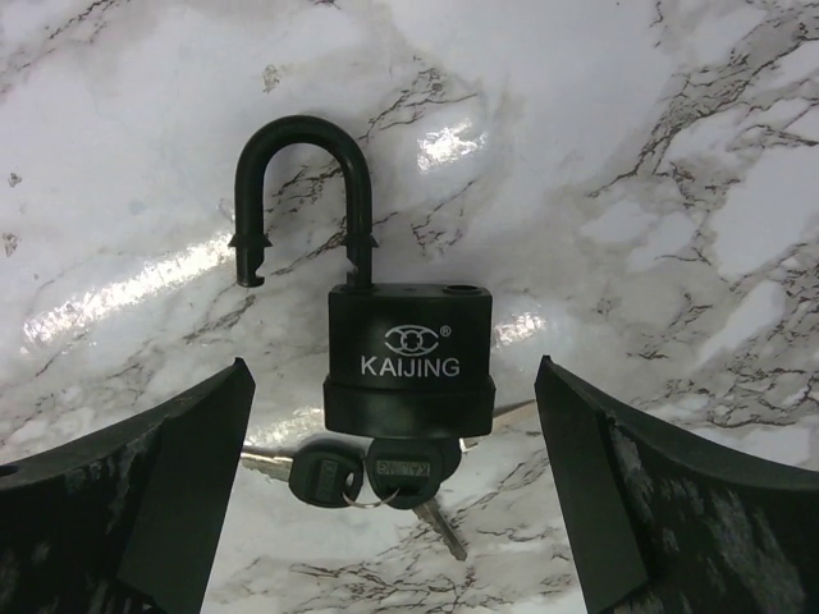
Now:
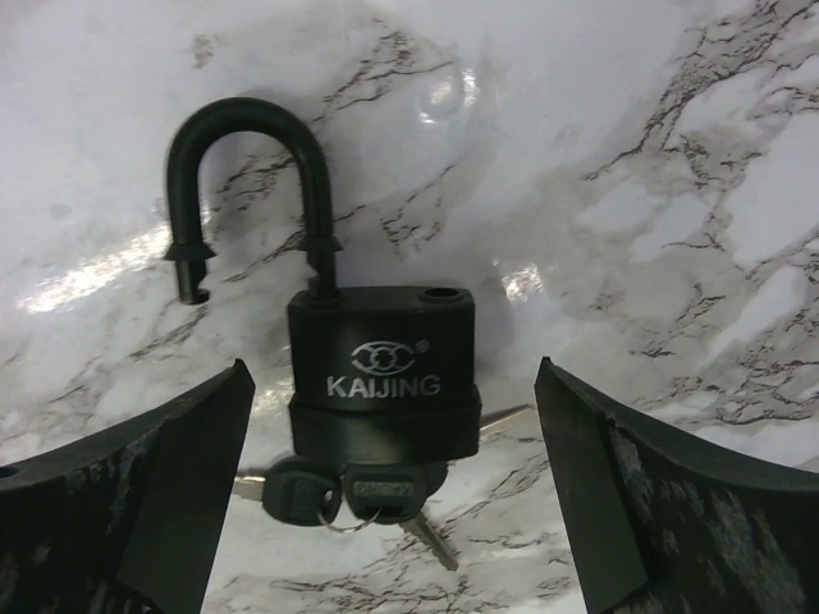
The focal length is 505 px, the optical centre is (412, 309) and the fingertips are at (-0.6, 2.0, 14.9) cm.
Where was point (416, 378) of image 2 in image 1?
[439, 360]
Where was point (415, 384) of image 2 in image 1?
[438, 365]
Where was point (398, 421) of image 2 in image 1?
[421, 399]
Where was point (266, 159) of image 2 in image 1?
[316, 169]
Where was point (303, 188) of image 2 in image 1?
[347, 193]
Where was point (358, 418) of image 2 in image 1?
[386, 395]
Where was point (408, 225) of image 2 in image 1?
[435, 231]
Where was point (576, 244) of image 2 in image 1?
[580, 253]
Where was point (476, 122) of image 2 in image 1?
[496, 145]
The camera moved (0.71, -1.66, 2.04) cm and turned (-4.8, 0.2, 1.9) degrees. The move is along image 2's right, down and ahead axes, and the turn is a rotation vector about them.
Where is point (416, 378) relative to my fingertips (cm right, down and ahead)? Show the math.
Same point in image 1: (439, 360)
Lens distortion: small
With the camera's turn undone = (439, 360) rotated by (4.8, -0.2, -1.9) degrees = (438, 317)
Shift in y = 317 - 378 = -61 px
Pixels from centre = 317 - 309 = 8 px
Depth = (focal length * move down - pixels from centre * move ahead) / shift = (505 * (-1.66) - 8 * 2.04) / (-61) = (-838.3 - 16.32) / (-61) = -854.62 / (-61) = 14.0 cm
Right of the camera = (x - centre x) * depth / focal length = (416 - 412) * 14.0 / 505 = 0.1 cm
Down from the camera = (y - centre y) * depth / focal length = (378 - 309) * 14.0 / 505 = 1.9 cm
From the fingertips = (right, down, depth) - fingertips = (0.1, 1.9, 14.0) - (-0.6, 2.0, 14.9) = (0.7, -0.1, -0.9) cm
Between the fingers? yes
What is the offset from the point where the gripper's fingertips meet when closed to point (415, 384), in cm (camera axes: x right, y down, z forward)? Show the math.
Same point in image 1: (438, 365)
Lens distortion: small
With the camera's turn undone = (438, 365) rotated by (4.8, -0.2, -1.9) degrees = (437, 322)
Shift in y = 322 - 384 = -62 px
Pixels from centre = 322 - 309 = 13 px
Depth = (focal length * move down - pixels from centre * move ahead) / shift = (505 * (-1.66) - 13 * 2.04) / (-62) = (-838.3 - 26.52) / (-62) = -864.82 / (-62) = 13.9 cm
Right of the camera = (x - centre x) * depth / focal length = (415 - 412) * 13.9 / 505 = 0.1 cm
Down from the camera = (y - centre y) * depth / focal length = (384 - 309) * 13.9 / 505 = 2.1 cm
From the fingertips = (right, down, depth) - fingertips = (0.1, 2.1, 13.9) - (-0.6, 2.0, 14.9) = (0.7, 0.1, -1.0) cm
Between the fingers? yes
